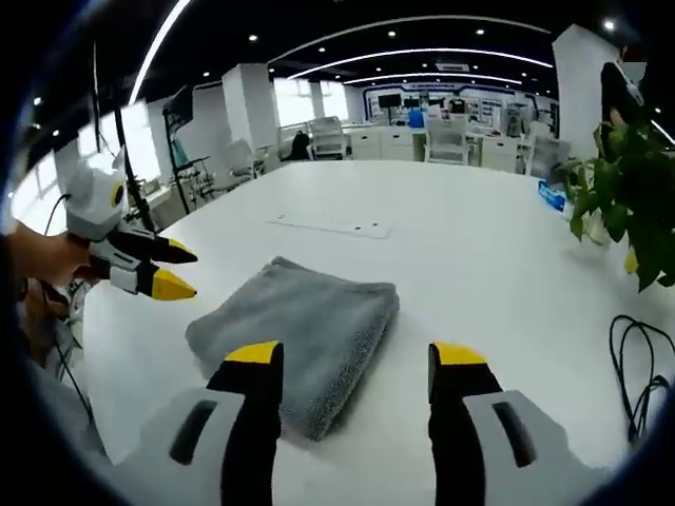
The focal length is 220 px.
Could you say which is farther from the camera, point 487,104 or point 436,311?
point 487,104

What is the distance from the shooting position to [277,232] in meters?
0.446

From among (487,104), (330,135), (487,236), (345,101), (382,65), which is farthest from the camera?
(345,101)

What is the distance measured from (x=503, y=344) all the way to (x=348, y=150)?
114.17 inches

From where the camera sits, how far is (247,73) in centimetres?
315.5

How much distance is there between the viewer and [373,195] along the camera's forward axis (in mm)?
552

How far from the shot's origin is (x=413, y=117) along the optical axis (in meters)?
2.772

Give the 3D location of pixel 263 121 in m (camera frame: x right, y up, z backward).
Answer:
(-1.773, 2.569, -3.869)

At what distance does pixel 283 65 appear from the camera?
403.6 cm

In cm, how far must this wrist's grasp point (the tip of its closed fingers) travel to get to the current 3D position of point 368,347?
5.1

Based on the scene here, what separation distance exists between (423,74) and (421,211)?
7130 millimetres

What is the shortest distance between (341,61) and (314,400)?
6281 millimetres

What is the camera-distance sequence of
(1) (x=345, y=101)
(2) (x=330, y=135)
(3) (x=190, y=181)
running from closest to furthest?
(3) (x=190, y=181) < (2) (x=330, y=135) < (1) (x=345, y=101)

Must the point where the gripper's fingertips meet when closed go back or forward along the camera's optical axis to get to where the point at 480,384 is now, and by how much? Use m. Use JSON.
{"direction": "back", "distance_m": 0.066}

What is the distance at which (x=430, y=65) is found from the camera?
4645 millimetres

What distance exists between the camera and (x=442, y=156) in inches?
85.44

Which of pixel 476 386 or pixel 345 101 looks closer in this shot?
pixel 476 386

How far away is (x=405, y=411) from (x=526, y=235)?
37.8cm

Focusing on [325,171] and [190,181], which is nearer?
[325,171]

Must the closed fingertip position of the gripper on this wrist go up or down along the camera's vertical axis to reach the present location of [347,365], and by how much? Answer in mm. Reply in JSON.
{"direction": "down", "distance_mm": 36}

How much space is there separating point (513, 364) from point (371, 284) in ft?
0.574

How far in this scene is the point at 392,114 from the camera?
16.825 ft

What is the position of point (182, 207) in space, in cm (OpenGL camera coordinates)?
(-163.6, 38.0, -173.5)

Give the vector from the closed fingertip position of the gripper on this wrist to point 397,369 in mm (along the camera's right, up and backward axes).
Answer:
(34, -61, -55)

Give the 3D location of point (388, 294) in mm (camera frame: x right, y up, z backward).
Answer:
(38, -46, -205)

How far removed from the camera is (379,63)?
4848 millimetres

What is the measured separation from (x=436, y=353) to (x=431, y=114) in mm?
3298
